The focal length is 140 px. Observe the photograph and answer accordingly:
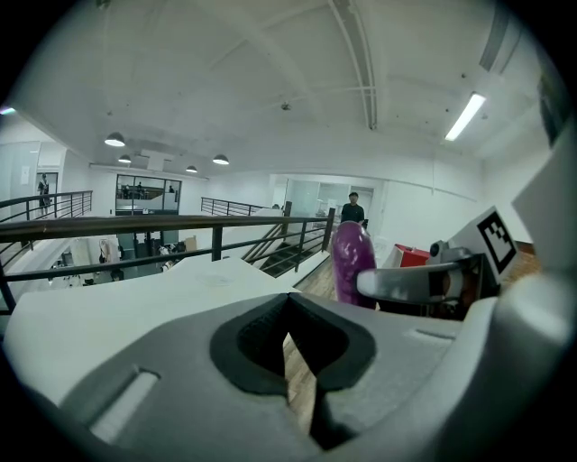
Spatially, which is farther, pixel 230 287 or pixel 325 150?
pixel 325 150

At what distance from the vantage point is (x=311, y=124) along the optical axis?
11.153 feet

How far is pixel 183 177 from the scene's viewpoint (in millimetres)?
5960

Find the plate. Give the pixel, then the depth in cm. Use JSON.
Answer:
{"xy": [217, 281], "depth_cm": 59.2}

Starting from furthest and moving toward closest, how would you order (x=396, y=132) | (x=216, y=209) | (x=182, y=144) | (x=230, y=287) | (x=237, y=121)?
(x=216, y=209)
(x=182, y=144)
(x=237, y=121)
(x=396, y=132)
(x=230, y=287)

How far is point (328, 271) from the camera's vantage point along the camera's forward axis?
2816 mm

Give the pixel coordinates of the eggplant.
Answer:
[352,263]

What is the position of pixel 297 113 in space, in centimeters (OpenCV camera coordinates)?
(26.0, -306.8, 296.1)

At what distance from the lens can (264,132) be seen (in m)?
3.951

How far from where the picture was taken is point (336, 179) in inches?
202.14

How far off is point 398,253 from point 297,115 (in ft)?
14.015

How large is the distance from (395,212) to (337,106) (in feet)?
9.641

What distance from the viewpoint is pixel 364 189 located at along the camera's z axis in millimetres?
5036

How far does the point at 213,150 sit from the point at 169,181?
10.508 feet

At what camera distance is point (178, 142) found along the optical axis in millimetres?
3973

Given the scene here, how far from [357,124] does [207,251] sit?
4371 mm

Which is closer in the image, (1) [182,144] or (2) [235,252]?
(2) [235,252]

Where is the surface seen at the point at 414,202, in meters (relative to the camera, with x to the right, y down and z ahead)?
(3.016, -0.632, 2.538)

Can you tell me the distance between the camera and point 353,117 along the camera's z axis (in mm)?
2757
